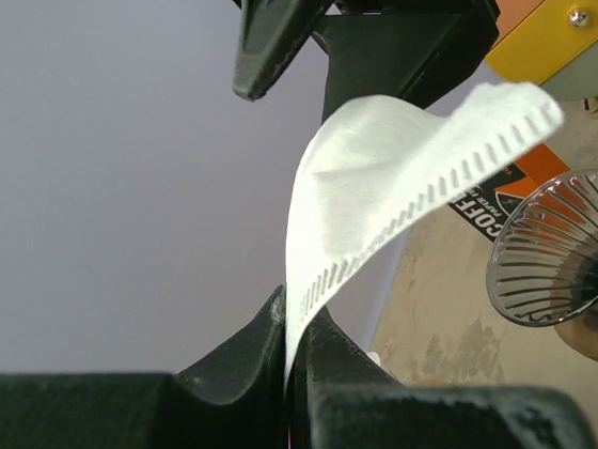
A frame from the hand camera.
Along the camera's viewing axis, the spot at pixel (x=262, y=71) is 12.2 cm out.
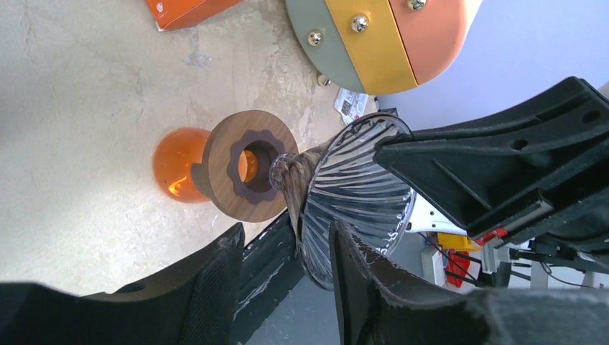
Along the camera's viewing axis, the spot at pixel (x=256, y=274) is 44.8 cm out.
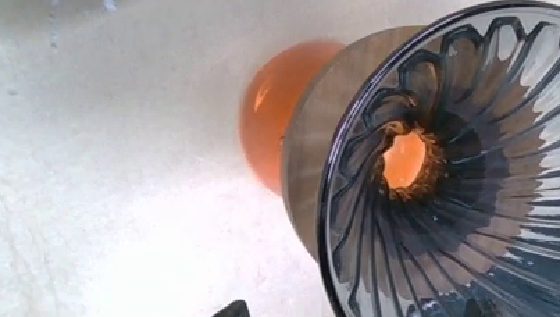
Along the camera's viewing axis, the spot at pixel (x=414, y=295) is 18.4 cm out.
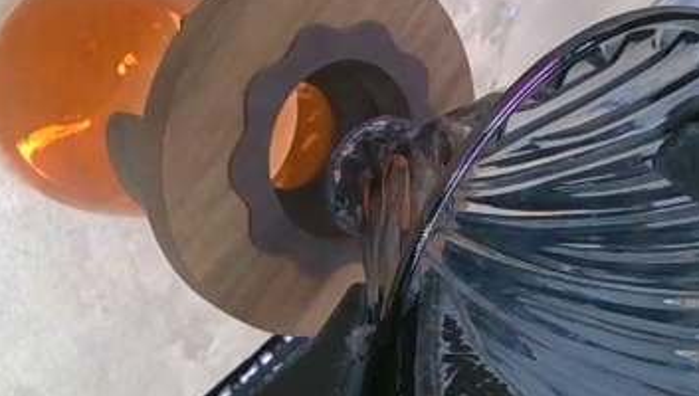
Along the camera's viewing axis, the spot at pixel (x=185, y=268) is 20.2 cm out.
